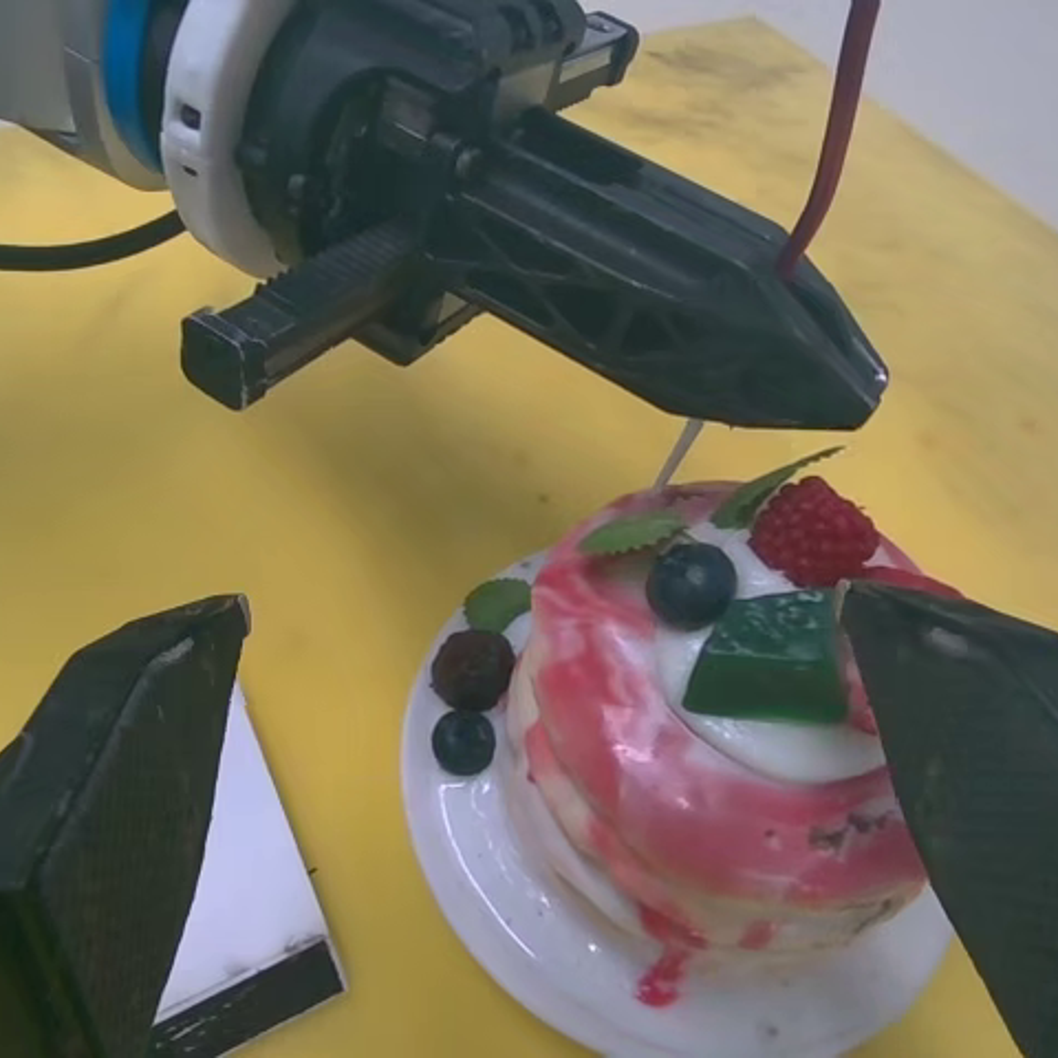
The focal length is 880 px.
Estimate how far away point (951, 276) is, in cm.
34.2
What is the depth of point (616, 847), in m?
0.15
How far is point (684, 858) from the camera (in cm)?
13.6
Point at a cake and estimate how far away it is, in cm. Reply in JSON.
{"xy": [728, 693], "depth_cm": 13.2}
